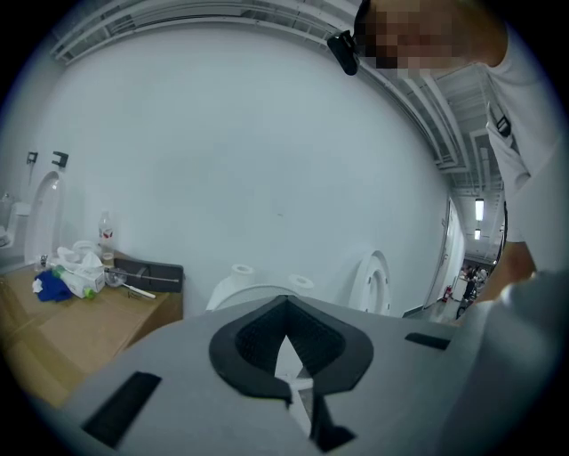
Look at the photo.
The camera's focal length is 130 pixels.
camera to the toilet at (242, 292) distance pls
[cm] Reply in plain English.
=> I'd say 34.5 cm.
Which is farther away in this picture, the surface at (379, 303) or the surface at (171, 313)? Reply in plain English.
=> The surface at (379, 303), by depth.
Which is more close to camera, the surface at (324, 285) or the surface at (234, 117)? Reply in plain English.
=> The surface at (234, 117) is the nearer one.
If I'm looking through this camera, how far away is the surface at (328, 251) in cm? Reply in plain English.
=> Roughly 74.2 cm from the viewpoint.
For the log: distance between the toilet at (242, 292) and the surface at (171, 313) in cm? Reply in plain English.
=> I'd say 39.9 cm.
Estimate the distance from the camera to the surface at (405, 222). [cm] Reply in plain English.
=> Estimated at 96.9 cm.
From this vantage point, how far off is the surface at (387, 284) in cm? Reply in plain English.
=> 76.1 cm.
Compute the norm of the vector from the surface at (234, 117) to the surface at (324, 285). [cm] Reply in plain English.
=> Estimated: 105.3 cm.
